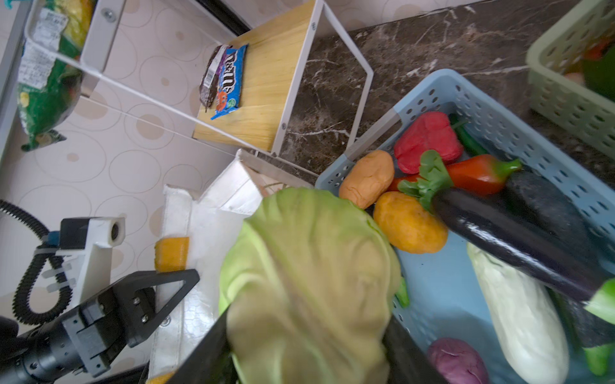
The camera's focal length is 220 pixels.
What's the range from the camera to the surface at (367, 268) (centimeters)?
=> approx. 7.7 centimeters
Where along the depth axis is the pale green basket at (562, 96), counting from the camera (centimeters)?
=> approx. 19.2 centimeters
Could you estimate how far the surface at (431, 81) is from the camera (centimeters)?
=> approx. 24.4 centimeters
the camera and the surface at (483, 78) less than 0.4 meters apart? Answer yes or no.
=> yes
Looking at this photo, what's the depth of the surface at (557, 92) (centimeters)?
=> approx. 19.2 centimeters
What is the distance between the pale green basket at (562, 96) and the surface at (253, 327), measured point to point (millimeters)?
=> approx. 300 millimeters
